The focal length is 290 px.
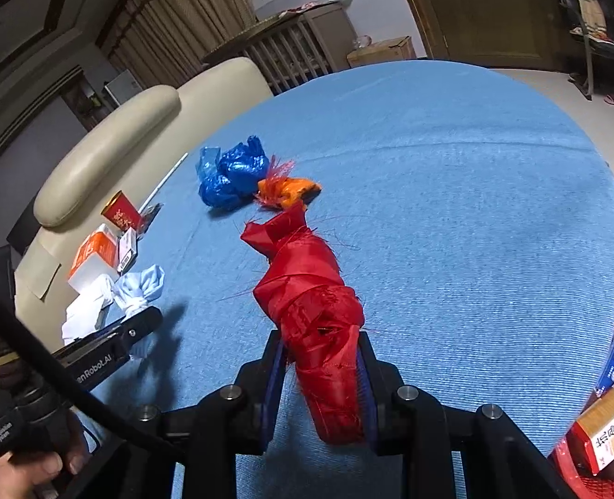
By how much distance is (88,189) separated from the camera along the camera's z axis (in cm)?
53.8

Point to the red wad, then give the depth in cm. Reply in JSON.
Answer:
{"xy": [315, 312], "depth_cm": 10.8}

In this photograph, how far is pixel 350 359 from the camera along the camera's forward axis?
0.100 metres

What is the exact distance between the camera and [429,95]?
0.345 metres

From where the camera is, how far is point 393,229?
216 millimetres

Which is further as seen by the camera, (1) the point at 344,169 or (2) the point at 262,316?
(1) the point at 344,169

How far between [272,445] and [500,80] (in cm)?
52.4

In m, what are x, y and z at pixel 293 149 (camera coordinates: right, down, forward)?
(-0.021, -0.146, 0.399)

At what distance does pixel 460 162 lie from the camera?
229 mm

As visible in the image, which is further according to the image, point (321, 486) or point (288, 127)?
point (288, 127)

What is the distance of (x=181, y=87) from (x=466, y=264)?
0.952 meters

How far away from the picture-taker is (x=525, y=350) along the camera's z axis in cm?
11.3

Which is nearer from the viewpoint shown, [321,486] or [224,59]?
[321,486]

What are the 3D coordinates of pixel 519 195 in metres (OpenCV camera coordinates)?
(0.166, -0.045, 0.177)

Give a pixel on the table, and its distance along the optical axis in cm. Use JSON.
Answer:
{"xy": [473, 215], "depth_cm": 18.8}

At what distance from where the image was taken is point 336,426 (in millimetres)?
93

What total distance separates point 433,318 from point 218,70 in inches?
40.18

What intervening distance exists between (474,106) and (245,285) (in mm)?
344

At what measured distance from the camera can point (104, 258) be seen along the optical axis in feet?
1.325
